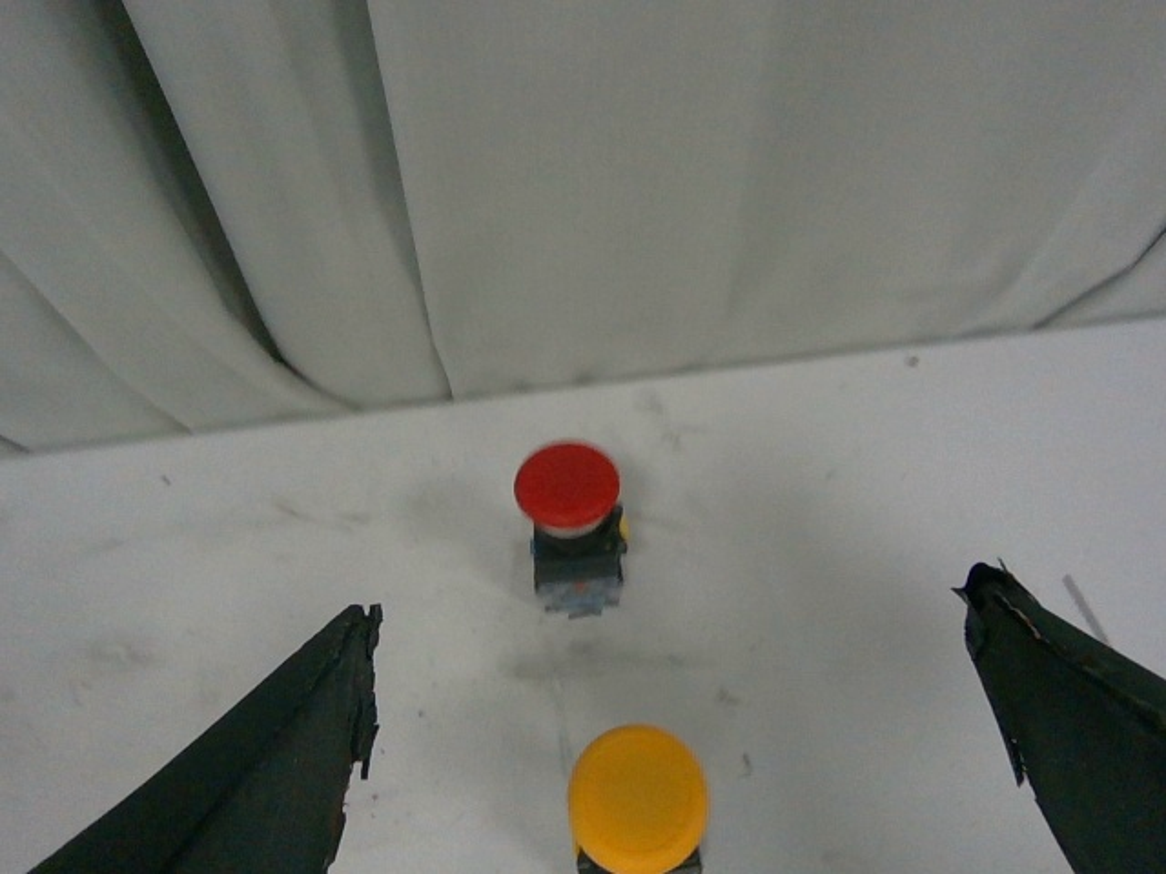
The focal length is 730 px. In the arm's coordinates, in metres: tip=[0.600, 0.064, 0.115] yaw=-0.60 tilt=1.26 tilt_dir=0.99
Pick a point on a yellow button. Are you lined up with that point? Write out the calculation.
Yellow button: at (638, 792)
Going straight down, the gripper lands at: (641, 835)
Gap right in the image ~ 0.000 m
Gap up in the image ~ 0.011 m
Image right, in the arm's axes = (cos(yaw), sin(yaw)) = (cos(-0.60), sin(-0.60)) = (0.825, -0.565)
Image up, in the arm's axes = (-sin(yaw), cos(yaw)) = (0.565, 0.825)
Move = gap right * image right + gap up * image up = 0.000 * (0.825, -0.565) + 0.011 * (0.565, 0.825) = (0.006, 0.009) m
Goal = tip + move = (0.600, 0.064) + (0.006, 0.009) = (0.606, 0.073) m
Distance to move = sqrt(0.006**2 + 0.009**2) = 0.011 m
Lined up (within 0.02 m)? 0.011 < 0.02, so yes
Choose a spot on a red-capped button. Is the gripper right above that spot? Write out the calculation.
Red-capped button: at (569, 483)
Going straight down, the gripper lands at: (641, 835)
Gap right in the image ~ -0.021 m
Gap up in the image ~ 0.115 m
Image right, in the arm's axes = (cos(yaw), sin(yaw)) = (cos(-0.60), sin(-0.60)) = (0.825, -0.565)
Image up, in the arm's axes = (-sin(yaw), cos(yaw)) = (0.565, 0.825)
Move = gap right * image right + gap up * image up = -0.021 * (0.825, -0.565) + 0.115 * (0.565, 0.825) = (0.048, 0.107) m
Goal = tip + move = (0.600, 0.064) + (0.048, 0.107) = (0.648, 0.171) m
Distance to move = sqrt(0.048**2 + 0.107**2) = 0.117 m
Lined up (within 0.02 m)? 0.117 >= 0.02, so no
